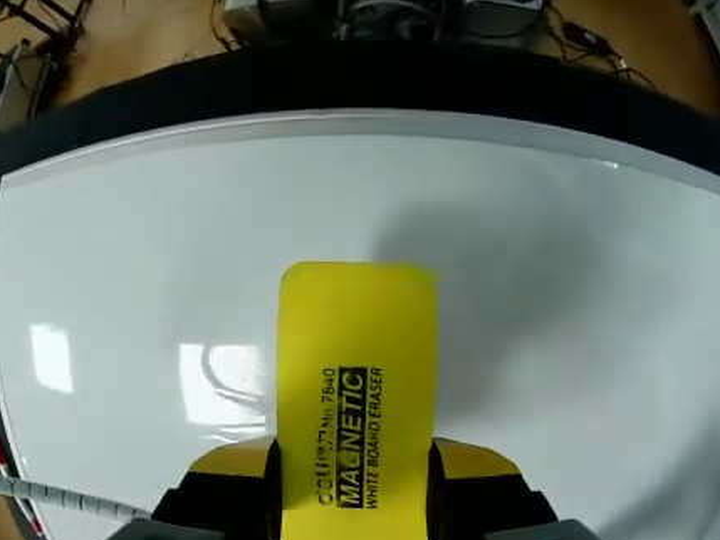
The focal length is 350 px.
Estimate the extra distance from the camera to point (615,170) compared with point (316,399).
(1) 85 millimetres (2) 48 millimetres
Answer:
(1) 85 millimetres
